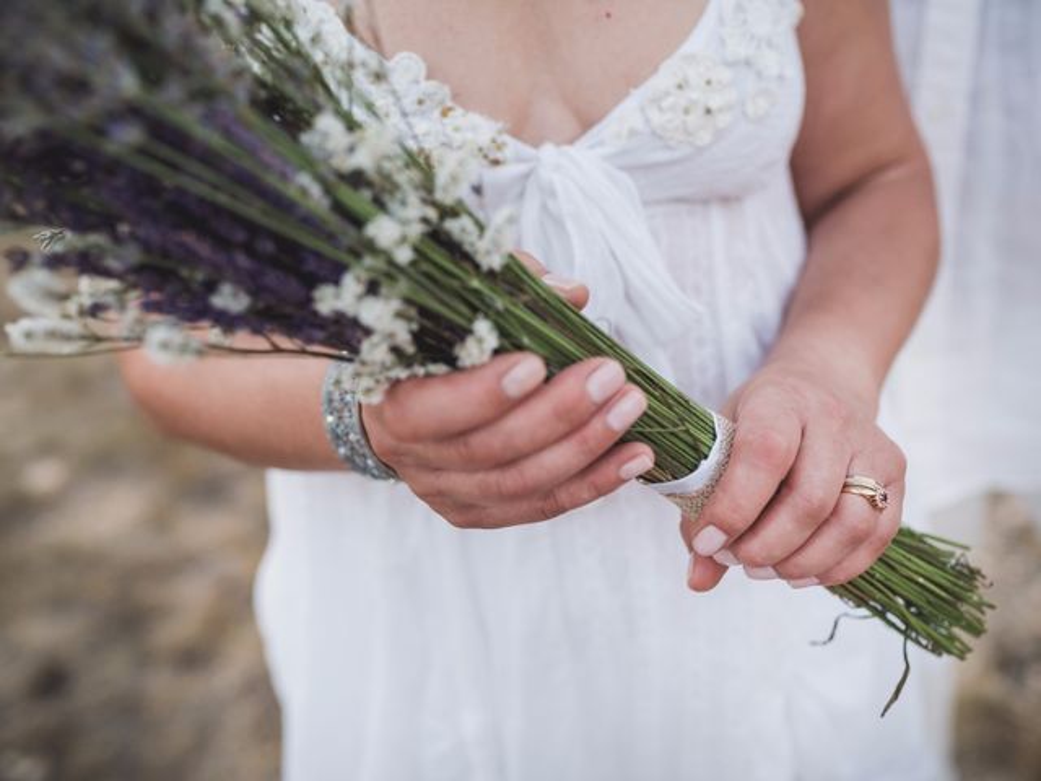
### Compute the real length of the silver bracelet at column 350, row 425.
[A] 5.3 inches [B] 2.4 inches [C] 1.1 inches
[B] 2.4 inches

